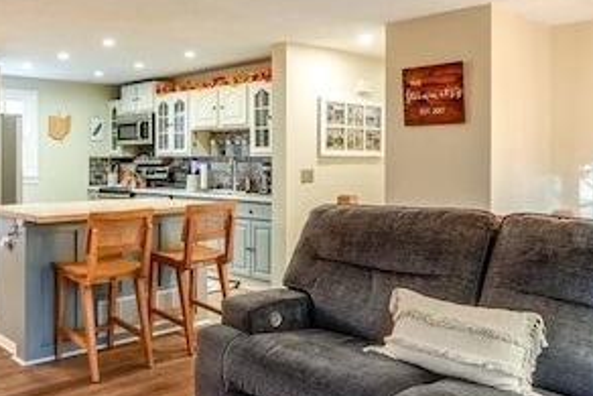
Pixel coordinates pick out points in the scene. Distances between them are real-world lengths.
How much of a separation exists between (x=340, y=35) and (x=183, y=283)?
2.55 metres

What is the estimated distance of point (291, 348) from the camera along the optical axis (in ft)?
8.81

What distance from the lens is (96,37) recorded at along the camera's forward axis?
196 inches

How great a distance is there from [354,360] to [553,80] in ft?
11.6

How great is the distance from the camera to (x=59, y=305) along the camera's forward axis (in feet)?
12.1

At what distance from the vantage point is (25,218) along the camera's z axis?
3548 mm

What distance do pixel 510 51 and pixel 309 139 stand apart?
1914 mm

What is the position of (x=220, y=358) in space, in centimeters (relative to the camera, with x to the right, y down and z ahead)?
(-36, 74, 284)

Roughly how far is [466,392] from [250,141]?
458cm

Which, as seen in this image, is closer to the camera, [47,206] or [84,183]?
[47,206]

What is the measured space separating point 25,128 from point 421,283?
19.9ft

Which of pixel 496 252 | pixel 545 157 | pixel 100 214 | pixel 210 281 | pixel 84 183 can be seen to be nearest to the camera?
pixel 496 252

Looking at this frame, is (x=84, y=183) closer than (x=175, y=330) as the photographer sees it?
No

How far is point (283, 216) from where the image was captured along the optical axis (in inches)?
222

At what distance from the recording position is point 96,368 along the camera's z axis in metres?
3.46

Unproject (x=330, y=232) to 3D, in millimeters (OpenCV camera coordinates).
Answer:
(153, 176, 3255)

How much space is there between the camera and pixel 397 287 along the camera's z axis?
2894mm

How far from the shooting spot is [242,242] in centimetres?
639

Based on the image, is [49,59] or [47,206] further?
[49,59]

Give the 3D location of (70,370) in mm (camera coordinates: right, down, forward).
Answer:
(-1370, 1040, 3580)

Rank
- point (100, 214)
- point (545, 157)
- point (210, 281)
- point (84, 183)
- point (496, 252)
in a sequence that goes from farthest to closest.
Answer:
point (84, 183), point (210, 281), point (545, 157), point (100, 214), point (496, 252)

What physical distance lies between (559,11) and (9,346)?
442cm

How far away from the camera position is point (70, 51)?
555 cm
